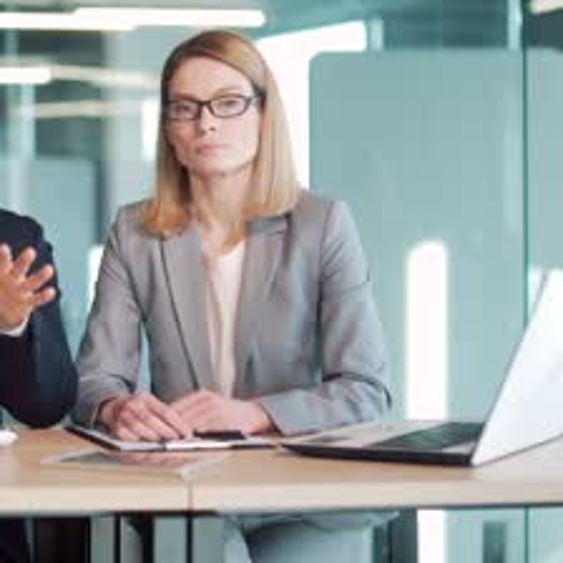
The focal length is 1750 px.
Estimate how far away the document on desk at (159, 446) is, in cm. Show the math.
Edge pixels: (74, 434), (276, 444)
Actual span ≈ 27.8 cm
Span in the image = √((276 − 74)² + (444 − 434)²) = 202 px
Distance from the camera = focal length × actual span ÷ span in the image = 1750 × 27.8 ÷ 202 = 240.8 cm
